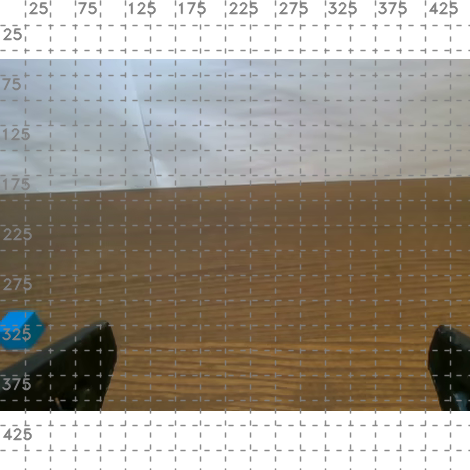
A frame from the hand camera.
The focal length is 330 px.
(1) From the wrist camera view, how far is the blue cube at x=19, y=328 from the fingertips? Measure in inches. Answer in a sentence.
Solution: The blue cube at x=19, y=328 sits 12.7 inches from the gripper's fingertips.
